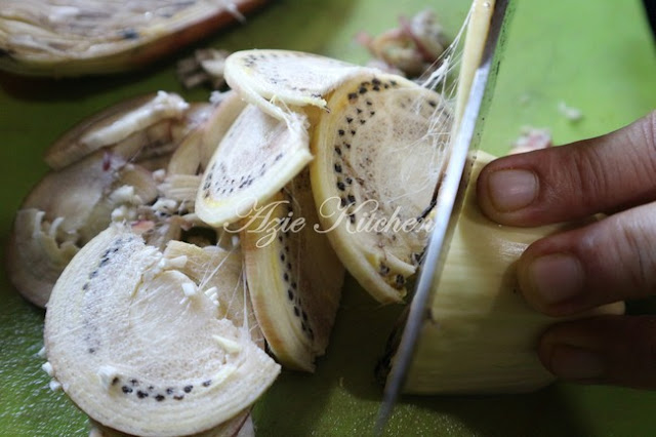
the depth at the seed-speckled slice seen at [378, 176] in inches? approx. 9.6 inches
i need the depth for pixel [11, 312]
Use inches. approx. 9.9 inches
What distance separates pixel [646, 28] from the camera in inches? approx. 12.5 inches
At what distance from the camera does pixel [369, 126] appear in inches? approx. 9.7 inches
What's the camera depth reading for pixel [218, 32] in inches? approx. 12.2 inches
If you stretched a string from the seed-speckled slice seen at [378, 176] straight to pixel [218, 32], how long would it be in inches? approx. 3.9 inches
